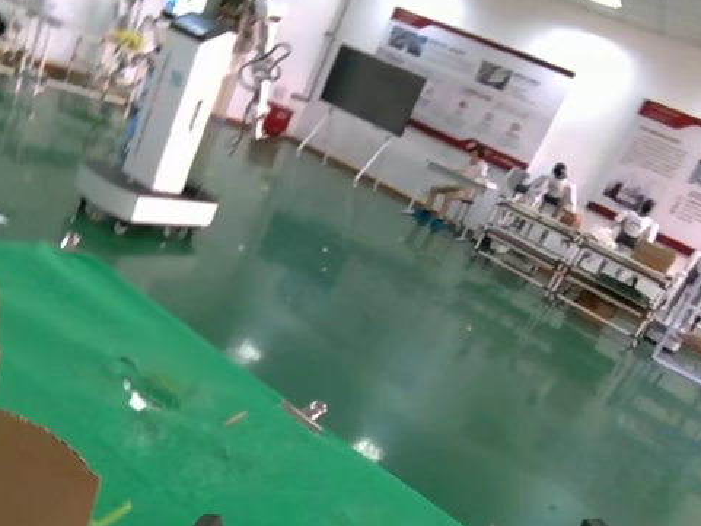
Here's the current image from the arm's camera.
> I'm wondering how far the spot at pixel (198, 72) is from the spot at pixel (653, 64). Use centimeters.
~562.7 centimeters
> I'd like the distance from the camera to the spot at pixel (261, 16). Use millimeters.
~2885 millimeters
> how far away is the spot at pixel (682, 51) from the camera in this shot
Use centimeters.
~628.7 centimeters
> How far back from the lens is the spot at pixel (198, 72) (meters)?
~2.782 meters
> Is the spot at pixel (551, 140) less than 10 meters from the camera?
Yes
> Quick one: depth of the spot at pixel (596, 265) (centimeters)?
~606.8 centimeters
